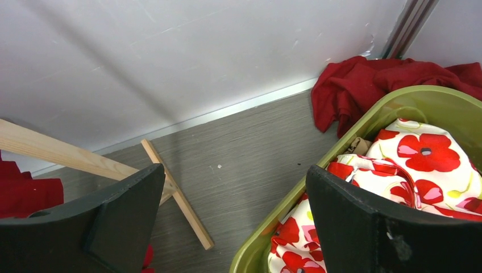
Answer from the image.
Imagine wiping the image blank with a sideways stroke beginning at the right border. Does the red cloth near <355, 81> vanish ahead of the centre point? Yes.
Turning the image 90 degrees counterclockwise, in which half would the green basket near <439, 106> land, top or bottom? Top.
